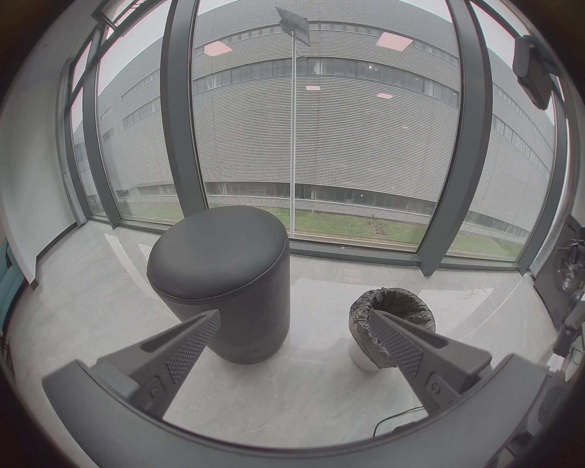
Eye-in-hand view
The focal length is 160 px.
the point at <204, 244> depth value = 28 centimeters.
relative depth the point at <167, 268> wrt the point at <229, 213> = -16 centimeters.
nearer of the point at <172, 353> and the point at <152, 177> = The point at <172, 353>.
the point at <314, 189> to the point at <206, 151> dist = 62 centimeters.
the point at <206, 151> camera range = 73 centimeters.
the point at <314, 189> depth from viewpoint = 78 centimeters.
